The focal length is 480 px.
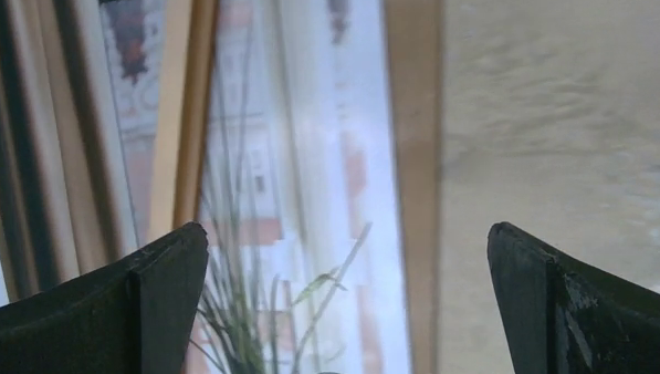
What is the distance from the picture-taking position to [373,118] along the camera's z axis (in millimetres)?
252

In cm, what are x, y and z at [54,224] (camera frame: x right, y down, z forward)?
(-18.2, 2.4, 32.4)

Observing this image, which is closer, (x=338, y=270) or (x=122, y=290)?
(x=122, y=290)

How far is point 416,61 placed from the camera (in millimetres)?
243

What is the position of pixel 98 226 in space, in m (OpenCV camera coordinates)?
(-0.148, 0.025, 0.315)

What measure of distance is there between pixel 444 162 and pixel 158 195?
0.534 feet

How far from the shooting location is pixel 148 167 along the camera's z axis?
0.974 ft

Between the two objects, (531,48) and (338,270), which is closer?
(531,48)

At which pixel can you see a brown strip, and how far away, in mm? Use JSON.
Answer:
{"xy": [417, 132], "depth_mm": 249}

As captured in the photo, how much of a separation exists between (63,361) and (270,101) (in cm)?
20.4

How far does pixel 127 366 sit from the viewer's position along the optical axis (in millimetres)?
98

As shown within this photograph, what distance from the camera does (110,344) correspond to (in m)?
0.09

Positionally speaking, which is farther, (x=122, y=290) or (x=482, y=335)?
(x=482, y=335)

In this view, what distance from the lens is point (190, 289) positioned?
0.441 feet

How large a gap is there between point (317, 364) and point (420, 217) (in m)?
0.11

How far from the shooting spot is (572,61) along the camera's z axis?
0.737ft

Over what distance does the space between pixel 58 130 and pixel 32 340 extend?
279 mm

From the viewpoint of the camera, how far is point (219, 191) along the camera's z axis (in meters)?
0.28
